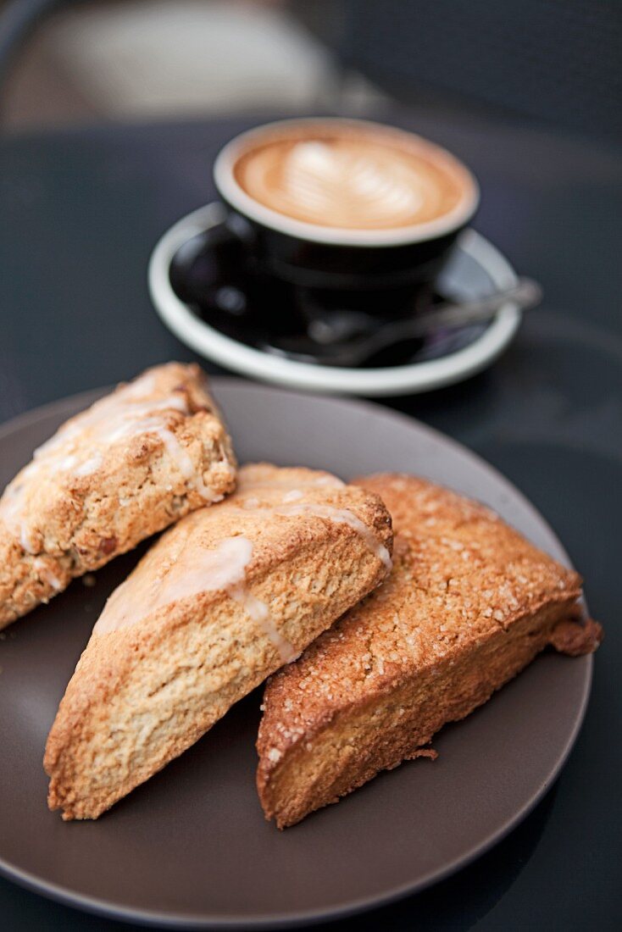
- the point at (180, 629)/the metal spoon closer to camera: The point at (180, 629).
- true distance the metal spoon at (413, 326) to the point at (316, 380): 6 centimetres.
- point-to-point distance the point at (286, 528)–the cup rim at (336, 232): 17 centimetres.
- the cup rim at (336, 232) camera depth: 49 centimetres.
